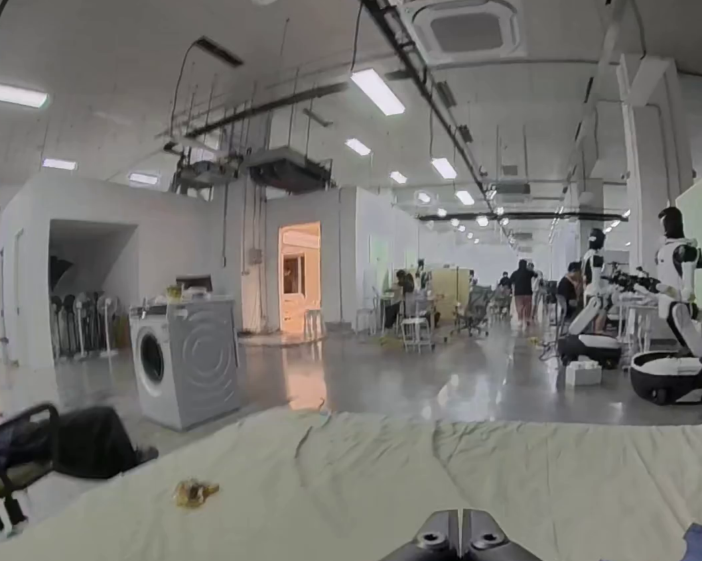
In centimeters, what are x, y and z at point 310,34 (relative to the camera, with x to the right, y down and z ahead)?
(-82.4, -366.0, 501.7)

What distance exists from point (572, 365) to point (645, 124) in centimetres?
470.2

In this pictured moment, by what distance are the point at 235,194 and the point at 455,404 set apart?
6617 millimetres

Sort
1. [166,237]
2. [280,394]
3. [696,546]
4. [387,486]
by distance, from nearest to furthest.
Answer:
[696,546]
[387,486]
[280,394]
[166,237]

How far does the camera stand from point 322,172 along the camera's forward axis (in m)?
7.612

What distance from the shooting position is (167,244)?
7.110 metres

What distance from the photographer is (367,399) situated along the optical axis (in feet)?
10.398

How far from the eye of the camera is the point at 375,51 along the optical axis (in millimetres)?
4675

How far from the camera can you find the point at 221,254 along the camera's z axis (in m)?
7.854

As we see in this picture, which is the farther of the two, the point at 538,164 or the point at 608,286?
the point at 538,164

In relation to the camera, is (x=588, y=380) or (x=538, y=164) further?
(x=538, y=164)

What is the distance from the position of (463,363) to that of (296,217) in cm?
492.8

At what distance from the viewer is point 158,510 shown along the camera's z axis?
572 mm

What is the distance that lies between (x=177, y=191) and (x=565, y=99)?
7752 millimetres

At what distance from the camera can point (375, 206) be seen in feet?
24.890

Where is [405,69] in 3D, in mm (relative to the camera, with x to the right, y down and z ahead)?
(502, -2646, 4296)

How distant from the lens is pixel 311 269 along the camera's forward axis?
7706mm

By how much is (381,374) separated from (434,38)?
344.8 cm

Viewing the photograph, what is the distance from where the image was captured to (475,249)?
7144 mm

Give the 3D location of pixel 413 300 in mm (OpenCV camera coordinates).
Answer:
(1007, 312, 6065)

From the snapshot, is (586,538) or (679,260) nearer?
(586,538)

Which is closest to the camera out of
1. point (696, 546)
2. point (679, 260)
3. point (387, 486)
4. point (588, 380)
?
point (696, 546)

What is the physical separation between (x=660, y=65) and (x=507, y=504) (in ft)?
15.508
